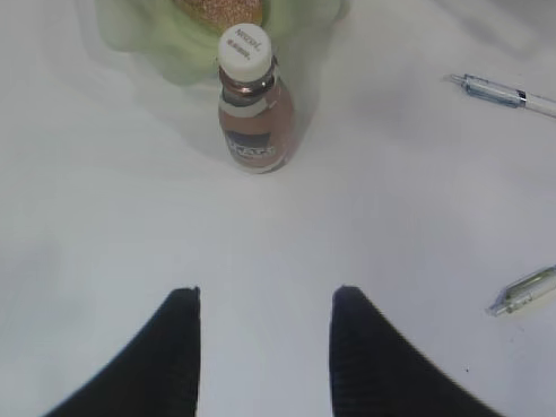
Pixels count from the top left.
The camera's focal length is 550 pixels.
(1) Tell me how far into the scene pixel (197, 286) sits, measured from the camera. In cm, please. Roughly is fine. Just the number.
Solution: 45
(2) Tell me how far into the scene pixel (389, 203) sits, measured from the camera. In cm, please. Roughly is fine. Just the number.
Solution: 46
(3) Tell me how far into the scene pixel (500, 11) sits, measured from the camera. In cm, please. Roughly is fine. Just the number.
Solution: 50
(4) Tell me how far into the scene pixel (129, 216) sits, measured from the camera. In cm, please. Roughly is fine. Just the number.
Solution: 47
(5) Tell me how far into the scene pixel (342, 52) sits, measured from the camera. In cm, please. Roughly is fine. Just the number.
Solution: 50
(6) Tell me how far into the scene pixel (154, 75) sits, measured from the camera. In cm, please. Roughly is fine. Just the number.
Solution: 50
